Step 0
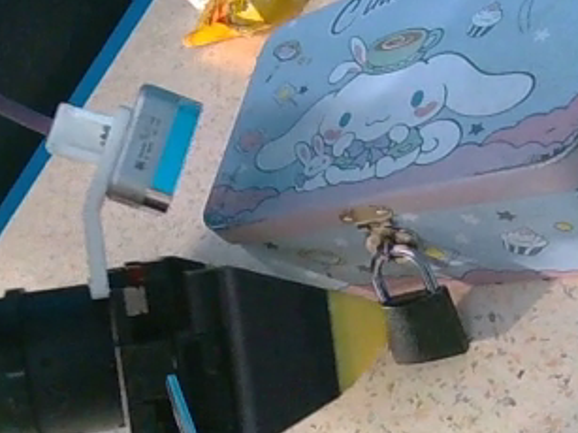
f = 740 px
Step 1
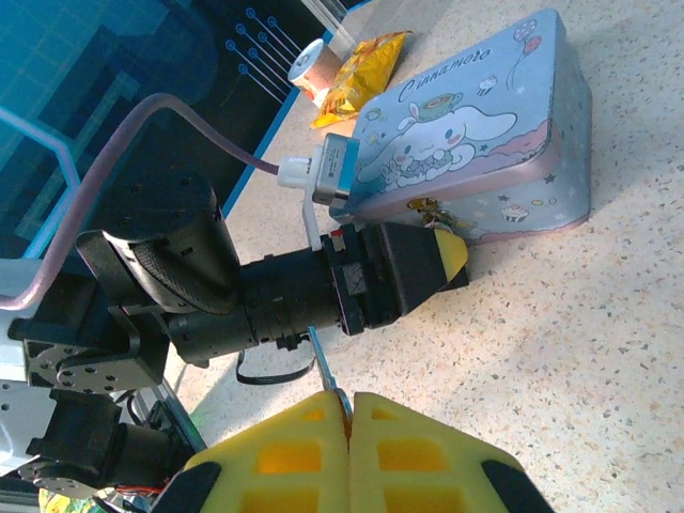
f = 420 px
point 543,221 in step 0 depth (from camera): 27 centimetres
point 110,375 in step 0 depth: 24 centimetres
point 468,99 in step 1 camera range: 28 centimetres
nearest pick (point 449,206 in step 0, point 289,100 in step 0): point 449,206 in step 0
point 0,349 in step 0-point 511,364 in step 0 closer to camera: point 0,349 in step 0
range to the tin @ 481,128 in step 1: 26 centimetres
